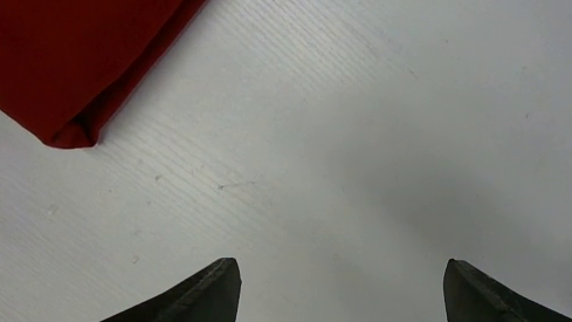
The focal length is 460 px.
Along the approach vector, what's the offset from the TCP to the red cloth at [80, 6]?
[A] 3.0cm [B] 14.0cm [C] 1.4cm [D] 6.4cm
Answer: B
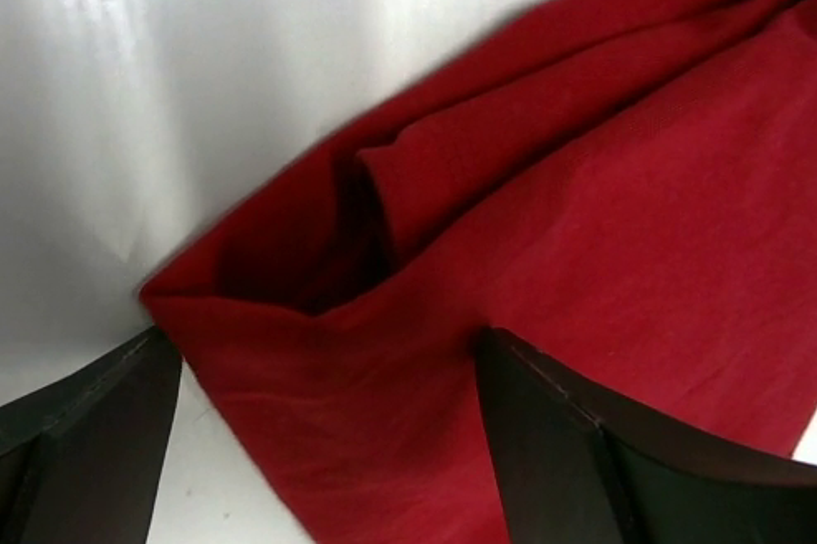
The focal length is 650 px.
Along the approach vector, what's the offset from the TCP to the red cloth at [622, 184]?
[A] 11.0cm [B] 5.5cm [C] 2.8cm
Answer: C
